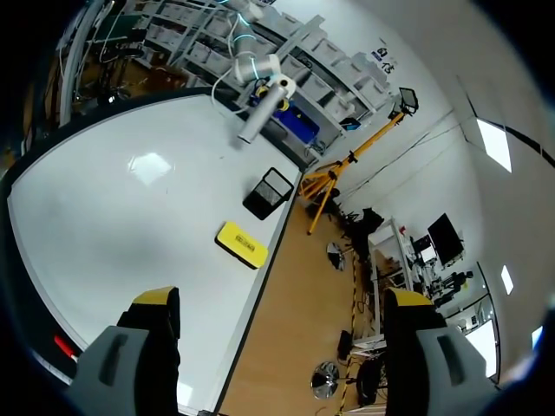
### What depth would a depth sensor at the camera report for the eraser @ (241, 245)? (Unit: m) Use a full sentence.
The estimated depth of the eraser @ (241, 245) from the camera is 0.353 metres.

### Please estimate the real-world length of the eraser @ (241, 245), taking its longest visible dimension. (Unit: m) Use a full sentence.
Taking its longest dimension, the eraser @ (241, 245) measures about 0.112 metres.

### At what distance from the camera does the held probe @ (254, 117) appear? (Unit: m) Use a full sentence.
From the lens, the held probe @ (254, 117) is about 0.443 metres away.

